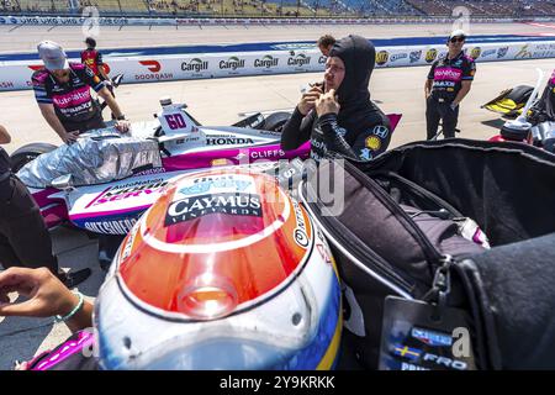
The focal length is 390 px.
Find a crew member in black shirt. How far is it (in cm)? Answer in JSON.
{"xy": [341, 108], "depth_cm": 253.3}
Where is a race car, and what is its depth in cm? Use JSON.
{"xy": [142, 166], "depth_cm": 355.5}
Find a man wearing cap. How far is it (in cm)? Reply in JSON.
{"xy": [448, 87], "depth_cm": 482.6}
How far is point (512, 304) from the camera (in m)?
1.11
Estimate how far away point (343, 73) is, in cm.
241.3
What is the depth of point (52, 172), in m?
3.30
